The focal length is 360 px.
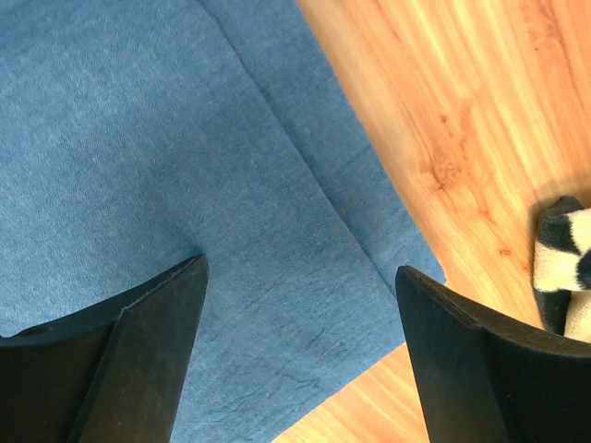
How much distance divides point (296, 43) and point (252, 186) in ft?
0.180

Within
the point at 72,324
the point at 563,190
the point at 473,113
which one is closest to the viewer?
the point at 72,324

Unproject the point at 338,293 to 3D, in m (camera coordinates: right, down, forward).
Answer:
(0.017, 0.031, 0.163)

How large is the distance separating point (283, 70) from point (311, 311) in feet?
0.336

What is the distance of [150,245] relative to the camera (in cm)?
13.9

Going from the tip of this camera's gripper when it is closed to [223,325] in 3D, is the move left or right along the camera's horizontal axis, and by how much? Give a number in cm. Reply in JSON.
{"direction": "left", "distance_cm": 3.3}

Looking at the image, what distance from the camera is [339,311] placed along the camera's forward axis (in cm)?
16.7

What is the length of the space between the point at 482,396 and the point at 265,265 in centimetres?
9.5

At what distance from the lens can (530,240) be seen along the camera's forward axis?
0.689 feet

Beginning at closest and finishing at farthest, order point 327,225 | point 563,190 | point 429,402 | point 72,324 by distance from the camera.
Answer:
1. point 72,324
2. point 429,402
3. point 327,225
4. point 563,190

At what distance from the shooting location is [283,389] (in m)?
0.173

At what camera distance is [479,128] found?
0.585 ft

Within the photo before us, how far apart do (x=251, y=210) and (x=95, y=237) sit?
0.192 feet

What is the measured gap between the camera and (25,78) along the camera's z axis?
0.115m

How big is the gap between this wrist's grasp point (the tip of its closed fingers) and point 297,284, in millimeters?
12

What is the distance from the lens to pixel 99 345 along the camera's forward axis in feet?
0.240

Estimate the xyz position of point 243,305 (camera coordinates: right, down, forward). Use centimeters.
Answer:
(-2.5, 3.5, 15.7)

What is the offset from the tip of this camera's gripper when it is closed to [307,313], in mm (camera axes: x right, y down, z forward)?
(3, 22, 15)

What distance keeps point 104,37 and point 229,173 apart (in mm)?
59

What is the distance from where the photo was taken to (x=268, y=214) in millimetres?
145

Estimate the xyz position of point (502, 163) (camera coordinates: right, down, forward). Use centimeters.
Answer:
(10.6, -3.2, 18.8)

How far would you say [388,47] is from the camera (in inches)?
6.09

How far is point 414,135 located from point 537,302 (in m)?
0.144

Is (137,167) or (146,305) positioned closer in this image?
(146,305)

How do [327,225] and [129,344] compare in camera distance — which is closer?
[129,344]

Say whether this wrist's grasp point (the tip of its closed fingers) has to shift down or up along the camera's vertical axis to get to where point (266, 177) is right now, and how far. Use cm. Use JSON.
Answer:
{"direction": "up", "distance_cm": 3.7}

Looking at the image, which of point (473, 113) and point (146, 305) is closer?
point (146, 305)
